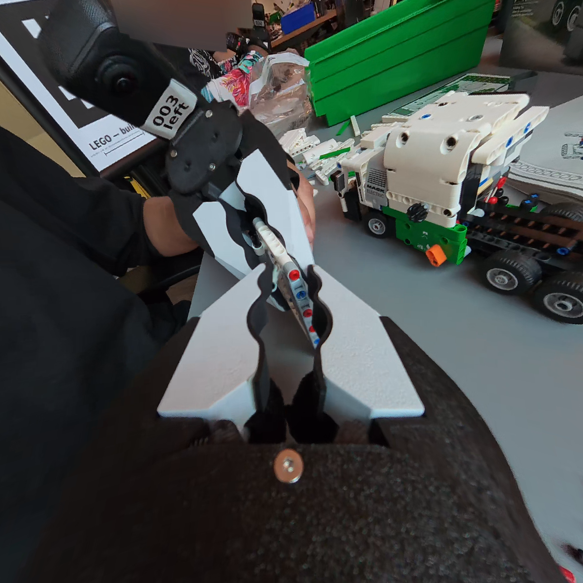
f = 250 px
**Question:** Estimate depth: the grey table at [455, 330]. I need it in meters.
**Answer:** 0.169 m

**Question:** Estimate depth: point [558, 265]. I need it in meters.
**Answer:** 0.154 m

**Question:** Estimate depth: the plastic bag at [278, 87]. I need it in meters.
**Answer:** 0.503 m

**Question:** Estimate depth: the green bin at [398, 55]. I need it in meters.
**Answer:** 0.409 m

**Question:** Estimate depth: the sub-assembly at [296, 285]. I need it in meters.
**Answer:** 0.141 m

**Question:** Estimate depth: point [3, 536]. I need it in meters.
**Answer:** 0.164 m

**Question:** In the actual world, the green bin at [398, 55] is how far from the grey table at [455, 330] in meters?
**Answer:** 0.479 m

**Question:** Determine the distance from point [250, 371] to the sub-assembly at [296, 285]. I need it in meters.
**Answer:** 0.075 m

